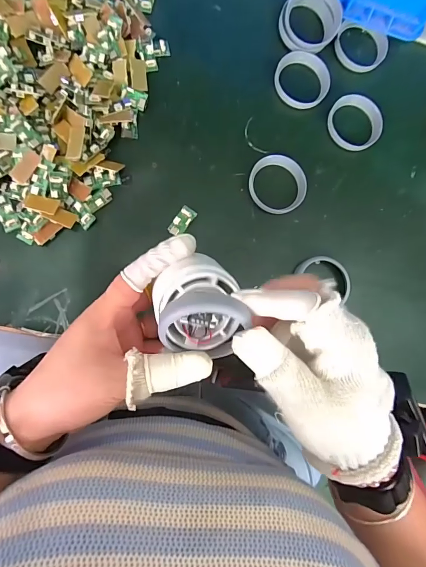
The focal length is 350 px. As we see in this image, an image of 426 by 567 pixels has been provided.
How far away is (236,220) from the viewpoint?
36.4 cm

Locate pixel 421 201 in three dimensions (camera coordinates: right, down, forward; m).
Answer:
(0.235, -0.092, 0.400)

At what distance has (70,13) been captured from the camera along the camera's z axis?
1.170ft

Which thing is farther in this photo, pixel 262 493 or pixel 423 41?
pixel 423 41

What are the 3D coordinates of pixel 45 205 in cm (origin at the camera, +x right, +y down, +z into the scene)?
(-15.2, -7.0, 32.4)

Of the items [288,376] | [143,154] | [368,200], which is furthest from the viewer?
[368,200]

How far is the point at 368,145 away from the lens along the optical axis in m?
0.396

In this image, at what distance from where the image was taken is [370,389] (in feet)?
0.684

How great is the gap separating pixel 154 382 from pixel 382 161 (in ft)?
1.158

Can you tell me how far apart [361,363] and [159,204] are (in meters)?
0.234

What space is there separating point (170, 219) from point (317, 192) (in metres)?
0.161

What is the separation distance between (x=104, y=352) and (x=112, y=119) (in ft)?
0.773

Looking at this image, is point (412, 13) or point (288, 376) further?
point (412, 13)

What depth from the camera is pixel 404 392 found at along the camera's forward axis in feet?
0.873

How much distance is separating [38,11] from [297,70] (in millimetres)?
263

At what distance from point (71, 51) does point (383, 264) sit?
0.384 m

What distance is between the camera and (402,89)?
16.58 inches

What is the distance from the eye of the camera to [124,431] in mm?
325

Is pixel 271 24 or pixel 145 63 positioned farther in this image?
pixel 271 24

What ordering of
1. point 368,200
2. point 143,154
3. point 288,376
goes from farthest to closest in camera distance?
point 368,200 → point 143,154 → point 288,376

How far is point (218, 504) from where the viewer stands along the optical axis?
0.694 ft

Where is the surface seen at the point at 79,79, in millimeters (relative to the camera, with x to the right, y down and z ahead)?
(-130, -198, 352)

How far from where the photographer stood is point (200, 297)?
0.208 m
